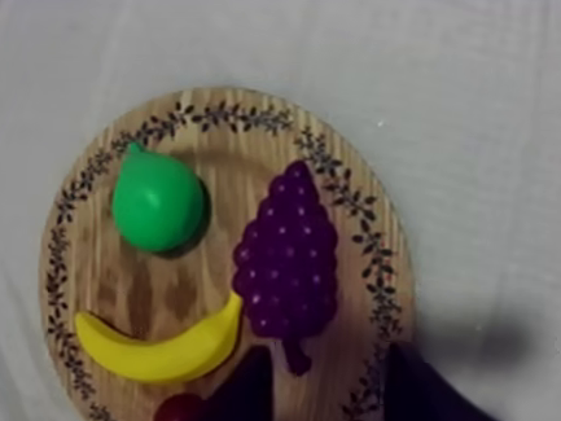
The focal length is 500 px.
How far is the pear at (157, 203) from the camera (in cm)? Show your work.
Physical size ~ 6.9 cm
Edge pixels: (141, 249), (173, 159)
Size in pixels = sqrt((173 - 141)**2 + (249 - 159)**2) = 96 px
Distance = focal length * physical size / size in pixels = 500 * 6.9 / 96 = 35.9 cm
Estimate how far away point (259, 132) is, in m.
0.373
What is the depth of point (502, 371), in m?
0.331
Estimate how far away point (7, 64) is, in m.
0.457
